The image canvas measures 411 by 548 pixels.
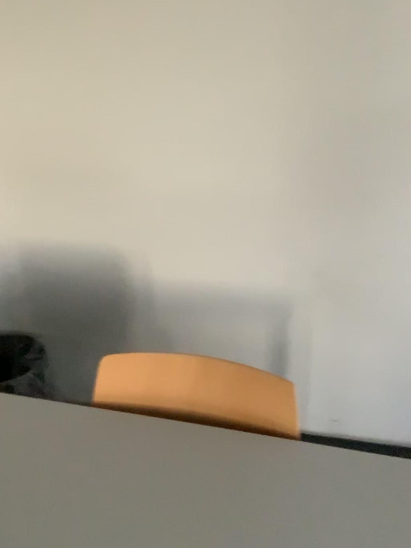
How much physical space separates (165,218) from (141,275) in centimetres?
23

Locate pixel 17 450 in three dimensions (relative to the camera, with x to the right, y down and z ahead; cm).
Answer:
(-34, 32, 117)

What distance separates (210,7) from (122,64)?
294 millimetres

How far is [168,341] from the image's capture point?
2217 millimetres

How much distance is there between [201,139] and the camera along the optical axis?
6.11ft

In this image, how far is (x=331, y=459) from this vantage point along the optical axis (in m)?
1.13

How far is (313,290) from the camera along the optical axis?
2.01 metres

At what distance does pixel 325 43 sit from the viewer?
167cm

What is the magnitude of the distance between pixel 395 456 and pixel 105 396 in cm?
57

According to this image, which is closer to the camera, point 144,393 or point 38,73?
point 144,393

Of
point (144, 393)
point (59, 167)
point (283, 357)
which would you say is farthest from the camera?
point (283, 357)

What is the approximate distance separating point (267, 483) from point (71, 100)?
1.27 meters

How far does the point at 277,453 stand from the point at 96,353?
125 cm

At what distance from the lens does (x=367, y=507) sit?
40.9 inches

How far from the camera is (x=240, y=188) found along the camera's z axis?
6.24ft

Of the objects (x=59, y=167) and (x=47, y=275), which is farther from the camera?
(x=47, y=275)

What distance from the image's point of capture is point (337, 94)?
1.72m

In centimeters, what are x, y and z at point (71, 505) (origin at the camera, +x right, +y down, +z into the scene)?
(-22, 37, 105)

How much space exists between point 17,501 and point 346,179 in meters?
1.22

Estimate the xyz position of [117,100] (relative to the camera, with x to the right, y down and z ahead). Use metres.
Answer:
(-0.26, -0.50, 1.86)

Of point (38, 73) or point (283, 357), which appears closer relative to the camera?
point (38, 73)

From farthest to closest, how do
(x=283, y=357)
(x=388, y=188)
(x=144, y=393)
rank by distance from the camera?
(x=283, y=357)
(x=388, y=188)
(x=144, y=393)

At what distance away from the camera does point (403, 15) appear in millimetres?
1601
